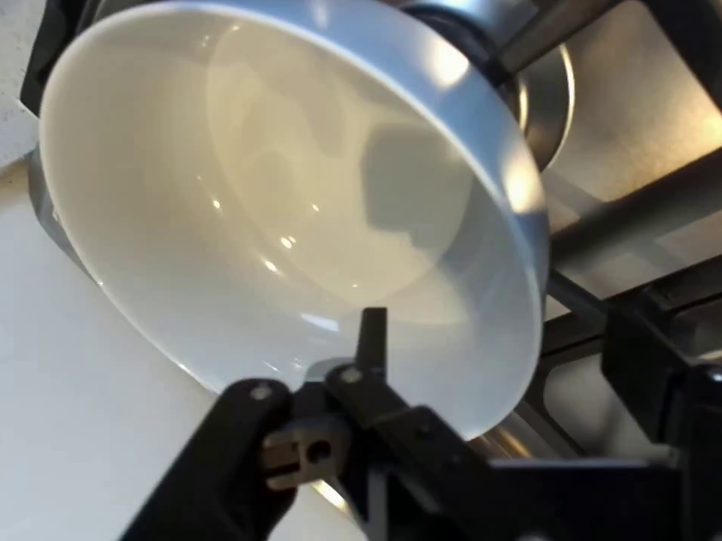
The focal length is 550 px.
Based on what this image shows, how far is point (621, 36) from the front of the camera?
0.23 meters

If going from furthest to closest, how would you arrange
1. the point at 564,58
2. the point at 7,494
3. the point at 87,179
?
the point at 7,494 → the point at 564,58 → the point at 87,179

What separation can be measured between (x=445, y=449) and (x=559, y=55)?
207 mm

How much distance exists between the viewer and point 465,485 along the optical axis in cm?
7.9

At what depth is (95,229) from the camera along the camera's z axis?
20.9 cm

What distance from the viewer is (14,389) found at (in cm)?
37.3

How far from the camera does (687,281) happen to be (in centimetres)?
22.7

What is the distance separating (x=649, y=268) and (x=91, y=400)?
0.36 metres

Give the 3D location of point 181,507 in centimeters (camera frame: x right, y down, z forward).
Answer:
(-2.7, 3.6, 8.4)

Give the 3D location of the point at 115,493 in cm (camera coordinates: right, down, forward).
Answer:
(-17.1, 15.6, 39.4)

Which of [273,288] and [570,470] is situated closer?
[570,470]

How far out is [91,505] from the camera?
390 millimetres

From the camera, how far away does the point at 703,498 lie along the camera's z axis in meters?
0.07

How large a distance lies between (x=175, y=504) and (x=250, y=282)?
17.8cm

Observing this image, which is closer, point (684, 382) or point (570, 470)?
point (570, 470)

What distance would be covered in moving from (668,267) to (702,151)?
2.70 inches

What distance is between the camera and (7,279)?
373 millimetres
